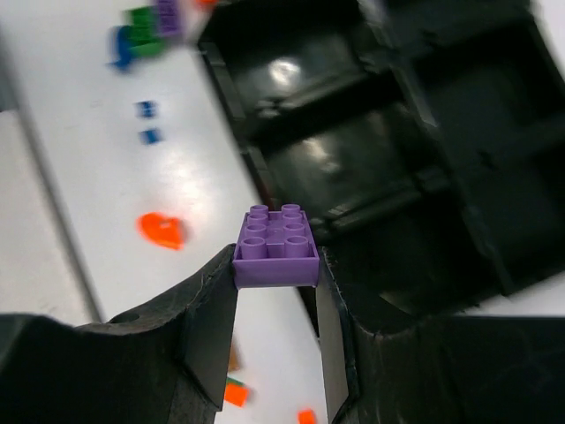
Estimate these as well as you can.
i need the depth for the purple lego at (276, 248)
Answer: approx. 138 millimetres
Is it the case that the spot at pixel (492, 101) is closer to the camera than the spot at pixel (244, 269)? Reply YES or NO.
Answer: NO
The purple lego at (276, 248) to the spot at pixel (327, 21), how far?
Answer: approx. 355 millimetres
how far away is the spot at pixel (216, 367) from the camera in this shot
Answer: approx. 101 millimetres
